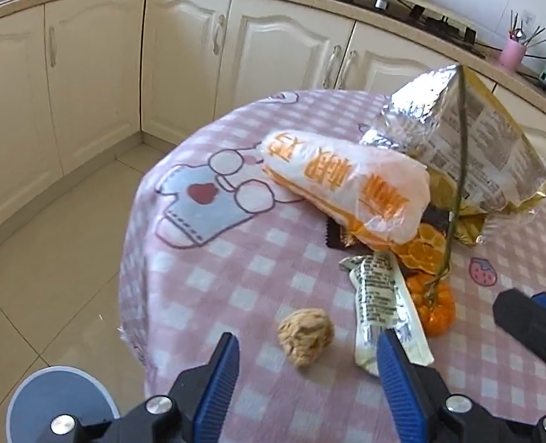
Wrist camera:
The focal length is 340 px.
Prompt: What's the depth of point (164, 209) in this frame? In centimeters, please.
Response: It's roughly 20 cm from the lens.

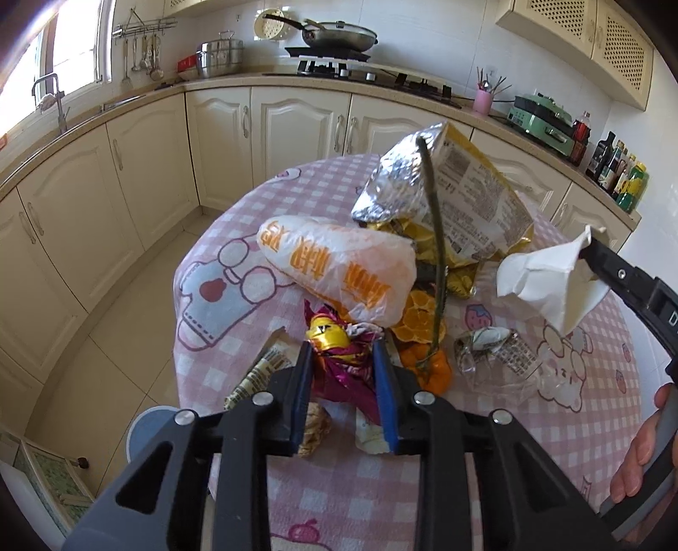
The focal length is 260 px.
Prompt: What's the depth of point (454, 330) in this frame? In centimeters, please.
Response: It's roughly 18 cm from the lens.

